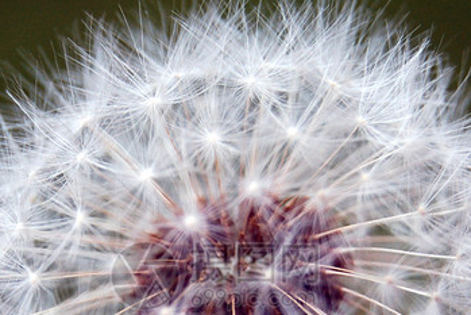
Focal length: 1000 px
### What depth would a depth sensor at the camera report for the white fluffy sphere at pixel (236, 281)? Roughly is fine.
About 0.07 meters

